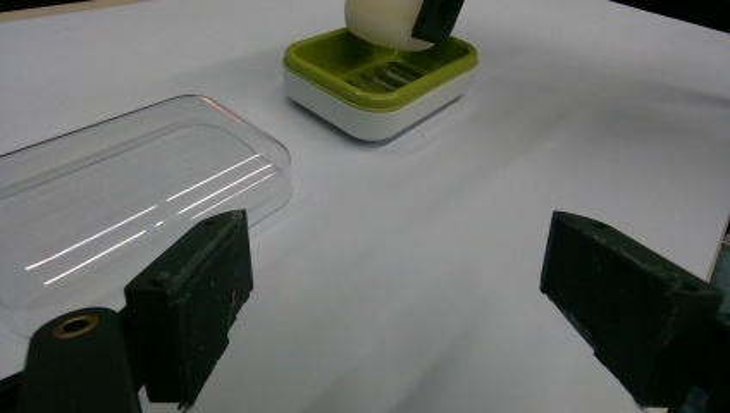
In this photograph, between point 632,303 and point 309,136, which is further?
point 309,136

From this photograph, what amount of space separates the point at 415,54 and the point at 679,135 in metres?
0.23

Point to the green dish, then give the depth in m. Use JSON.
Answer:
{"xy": [383, 81], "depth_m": 0.288}

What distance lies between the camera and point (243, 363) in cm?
14.5

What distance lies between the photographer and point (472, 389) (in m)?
0.15

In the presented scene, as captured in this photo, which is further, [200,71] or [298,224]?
[200,71]

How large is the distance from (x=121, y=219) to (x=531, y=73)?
349mm

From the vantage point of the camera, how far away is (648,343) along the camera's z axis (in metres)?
0.07

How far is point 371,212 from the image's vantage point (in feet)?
0.68

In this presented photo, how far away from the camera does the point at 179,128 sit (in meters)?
0.24

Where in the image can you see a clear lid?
(128, 207)

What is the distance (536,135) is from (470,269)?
14.6 centimetres

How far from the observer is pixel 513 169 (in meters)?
0.25

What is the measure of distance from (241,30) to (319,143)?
0.599 feet

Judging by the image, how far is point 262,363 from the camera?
14.6 centimetres

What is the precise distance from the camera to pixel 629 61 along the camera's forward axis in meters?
0.40

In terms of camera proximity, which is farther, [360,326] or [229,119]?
[229,119]

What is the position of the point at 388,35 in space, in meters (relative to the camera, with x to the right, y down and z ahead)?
(0.014, -0.108, 0.235)

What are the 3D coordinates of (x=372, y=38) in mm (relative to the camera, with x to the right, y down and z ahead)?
(5, -110, 243)
